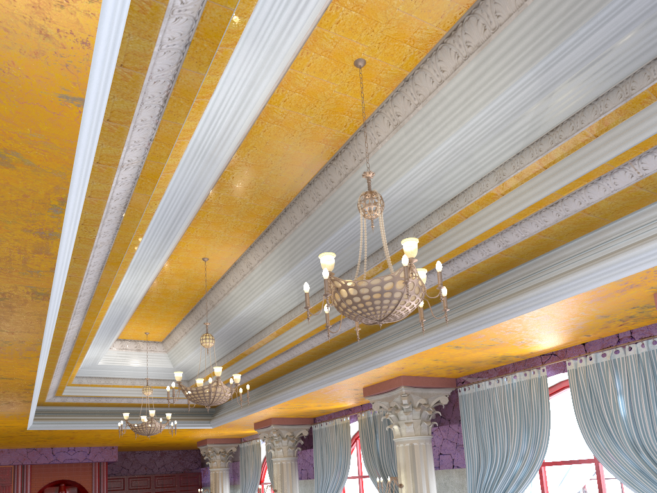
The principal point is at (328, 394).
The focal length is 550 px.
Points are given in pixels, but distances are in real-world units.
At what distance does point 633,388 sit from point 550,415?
67.9 inches

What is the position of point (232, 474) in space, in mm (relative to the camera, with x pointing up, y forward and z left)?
(-2540, 17367, 3032)

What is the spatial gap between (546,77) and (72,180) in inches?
126

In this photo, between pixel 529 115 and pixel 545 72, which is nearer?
pixel 545 72

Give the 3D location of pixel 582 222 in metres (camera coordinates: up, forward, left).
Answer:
(1.45, 4.63, -2.14)

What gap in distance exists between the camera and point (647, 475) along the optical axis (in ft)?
19.4

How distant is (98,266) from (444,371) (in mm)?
4838

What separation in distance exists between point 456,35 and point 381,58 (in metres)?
0.57

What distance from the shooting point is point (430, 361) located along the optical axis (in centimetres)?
721

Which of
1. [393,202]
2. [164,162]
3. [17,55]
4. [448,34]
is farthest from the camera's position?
[393,202]

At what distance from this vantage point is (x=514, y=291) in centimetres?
540

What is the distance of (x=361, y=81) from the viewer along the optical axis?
4.43 m

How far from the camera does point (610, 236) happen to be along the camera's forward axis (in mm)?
4727

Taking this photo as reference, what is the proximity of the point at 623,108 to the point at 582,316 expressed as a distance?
2.21 meters

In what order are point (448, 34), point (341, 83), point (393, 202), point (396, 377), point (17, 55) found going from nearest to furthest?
point (17, 55) < point (448, 34) < point (341, 83) < point (393, 202) < point (396, 377)

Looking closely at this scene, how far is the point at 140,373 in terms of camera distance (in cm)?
1208

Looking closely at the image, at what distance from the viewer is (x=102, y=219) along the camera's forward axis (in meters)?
4.08

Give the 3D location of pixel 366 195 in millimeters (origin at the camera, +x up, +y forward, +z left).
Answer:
(1479, 4090, -284)

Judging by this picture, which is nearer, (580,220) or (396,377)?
(580,220)

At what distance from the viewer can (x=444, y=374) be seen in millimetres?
8206

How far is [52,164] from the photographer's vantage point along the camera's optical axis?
2440 millimetres

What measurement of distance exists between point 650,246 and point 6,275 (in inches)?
180

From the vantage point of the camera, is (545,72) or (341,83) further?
(341,83)
